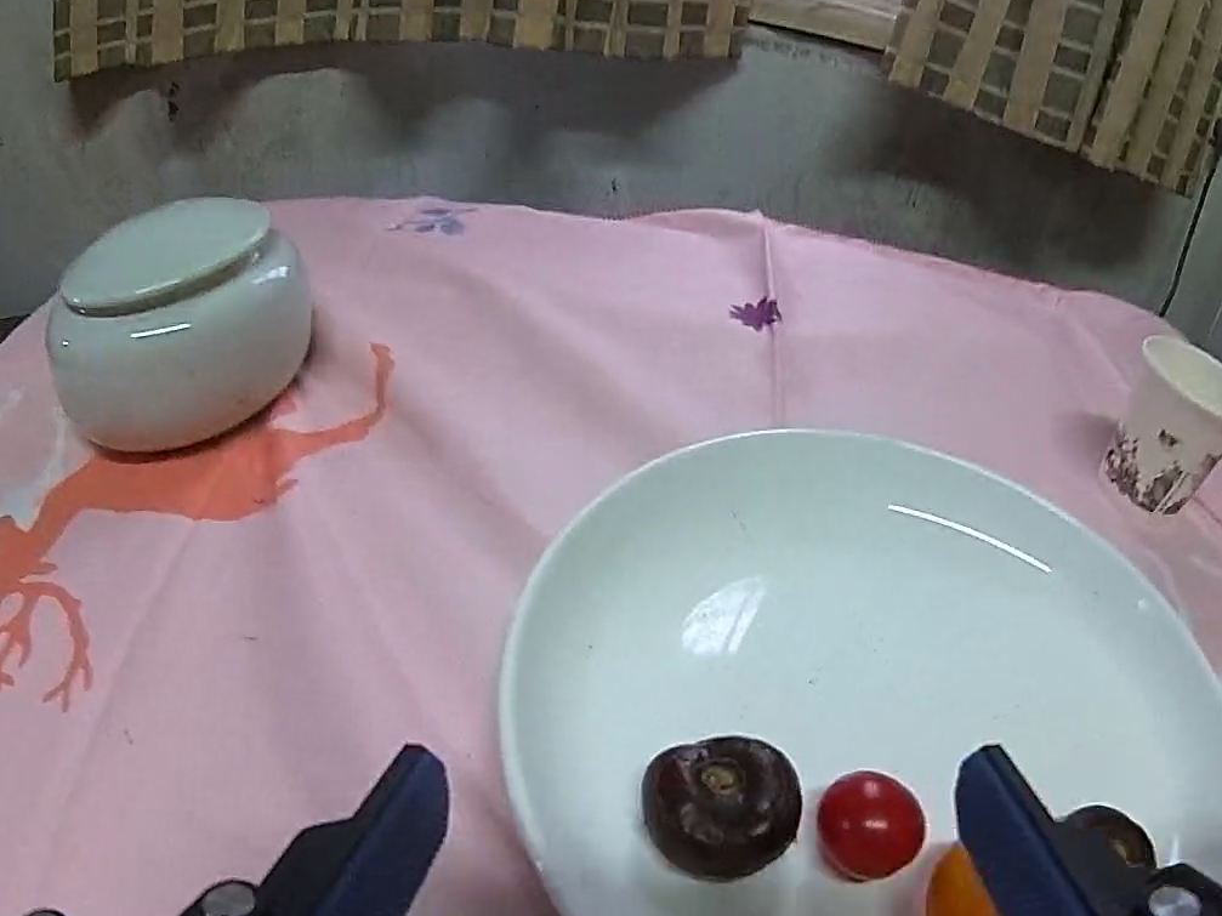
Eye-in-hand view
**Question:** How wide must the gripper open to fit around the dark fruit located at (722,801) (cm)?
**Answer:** About 4.1 centimeters, judging by the image.

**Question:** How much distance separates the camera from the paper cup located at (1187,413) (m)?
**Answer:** I'd estimate 0.295 meters.

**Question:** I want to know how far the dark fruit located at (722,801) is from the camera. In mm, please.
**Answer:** 183 millimeters.

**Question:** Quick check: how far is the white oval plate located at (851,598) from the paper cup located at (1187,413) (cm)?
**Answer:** Roughly 19.6 centimeters.

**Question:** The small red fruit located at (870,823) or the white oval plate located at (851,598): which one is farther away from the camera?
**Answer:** I think the white oval plate.

